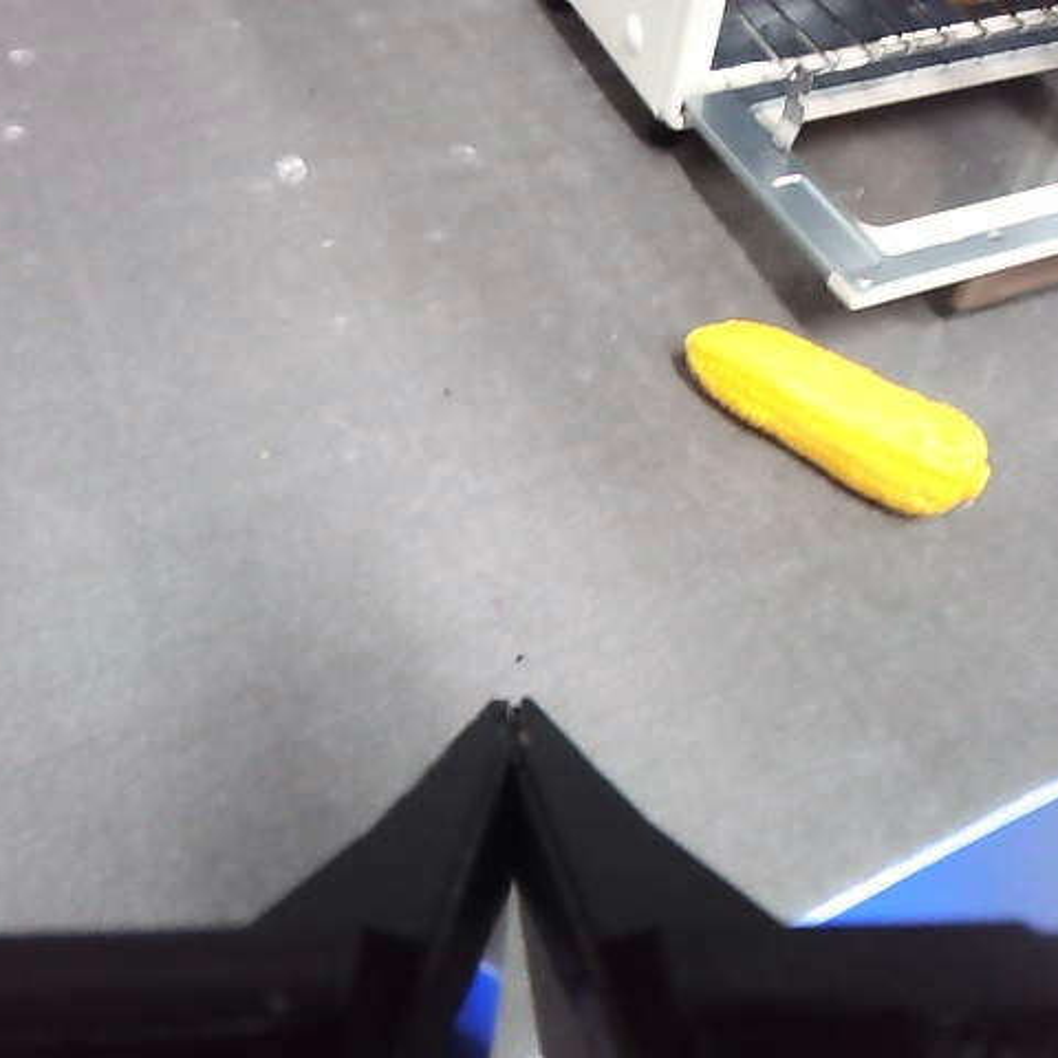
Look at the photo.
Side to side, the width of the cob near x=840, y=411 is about 4 cm.
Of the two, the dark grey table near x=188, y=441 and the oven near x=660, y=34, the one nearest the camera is the dark grey table.
